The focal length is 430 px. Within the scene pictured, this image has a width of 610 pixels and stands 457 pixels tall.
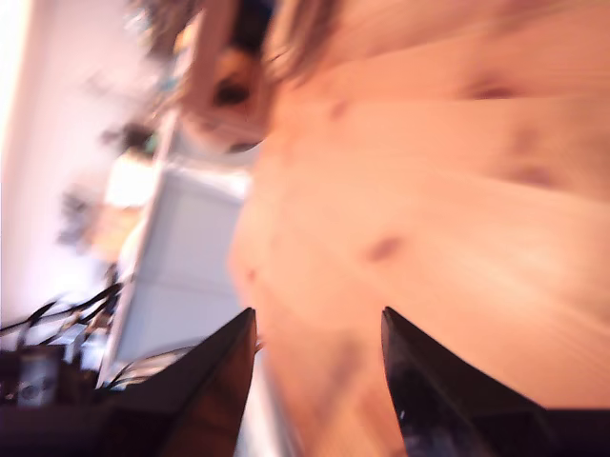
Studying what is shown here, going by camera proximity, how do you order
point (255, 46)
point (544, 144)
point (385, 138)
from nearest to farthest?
point (544, 144) < point (385, 138) < point (255, 46)

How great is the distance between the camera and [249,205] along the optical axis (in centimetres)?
79.2

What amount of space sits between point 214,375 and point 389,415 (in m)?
0.222

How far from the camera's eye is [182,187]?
1.950 m

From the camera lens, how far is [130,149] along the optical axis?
2151 mm

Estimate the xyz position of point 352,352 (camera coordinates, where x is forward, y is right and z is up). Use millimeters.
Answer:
(343, 32, -97)

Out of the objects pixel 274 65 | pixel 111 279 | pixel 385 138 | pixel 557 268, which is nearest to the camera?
pixel 557 268

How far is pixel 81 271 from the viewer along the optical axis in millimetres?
2301

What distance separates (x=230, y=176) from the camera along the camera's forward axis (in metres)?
1.874

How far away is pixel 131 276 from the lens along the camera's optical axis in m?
2.000

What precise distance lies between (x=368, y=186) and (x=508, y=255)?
0.578 ft

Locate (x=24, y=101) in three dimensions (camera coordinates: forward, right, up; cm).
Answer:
(204.1, -135.6, 61.2)

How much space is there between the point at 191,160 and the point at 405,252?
174.5cm

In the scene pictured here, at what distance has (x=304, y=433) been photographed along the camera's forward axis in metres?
0.382

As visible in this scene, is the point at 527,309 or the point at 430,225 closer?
the point at 527,309

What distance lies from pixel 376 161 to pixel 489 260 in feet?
0.555

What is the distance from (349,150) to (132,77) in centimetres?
202.5

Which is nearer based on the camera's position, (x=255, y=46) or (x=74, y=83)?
(x=255, y=46)

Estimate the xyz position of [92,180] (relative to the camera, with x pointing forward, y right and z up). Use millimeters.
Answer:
(2208, -1112, 257)

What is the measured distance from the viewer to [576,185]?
0.660 feet

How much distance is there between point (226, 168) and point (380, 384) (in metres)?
1.752

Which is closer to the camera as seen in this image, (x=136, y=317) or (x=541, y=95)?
(x=541, y=95)

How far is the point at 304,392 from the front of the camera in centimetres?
40.3
